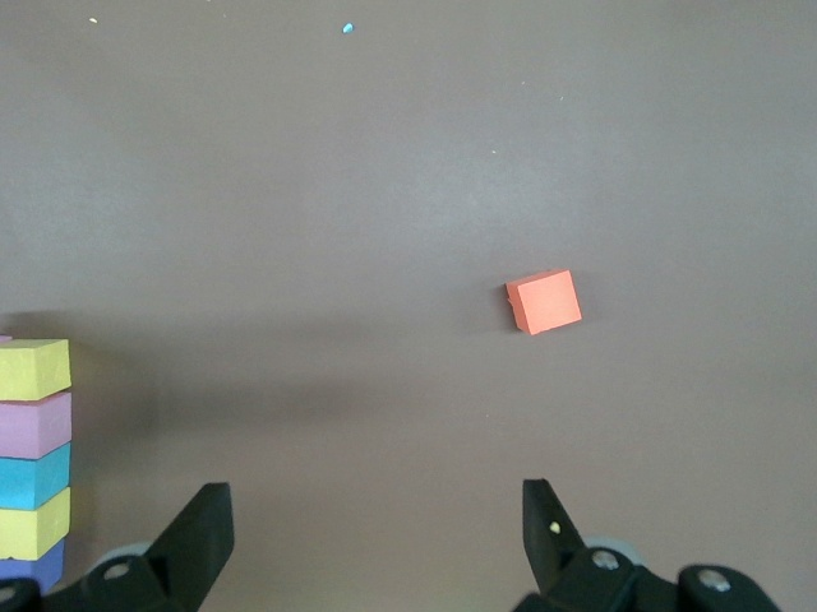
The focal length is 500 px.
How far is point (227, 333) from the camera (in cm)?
60.7
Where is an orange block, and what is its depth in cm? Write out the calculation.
Position in the image: (543, 300)
Opposite edges: (514, 310), (575, 292)
Size in the image = √((575 - 514)² + (310 - 292)²) = 64 px
Physical size ≈ 7.1 cm
Depth = focal length × physical size / size in the image = 500 × 7.1 / 64 = 55.5 cm
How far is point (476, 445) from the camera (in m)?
0.633
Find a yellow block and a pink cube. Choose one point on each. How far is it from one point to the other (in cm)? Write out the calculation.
Yellow block: pixel (35, 369), depth ≈ 54.6 cm
Pink cube: pixel (35, 427), depth ≈ 55.8 cm
Offset across the image ≈ 6.9 cm
Depth offset = 55.8 - 54.6 = 1.2 cm
Total distance = √(offset across the image² + depth offset²) = √(6.9² + 1.2²) = 7.0 cm
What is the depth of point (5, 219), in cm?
58.3
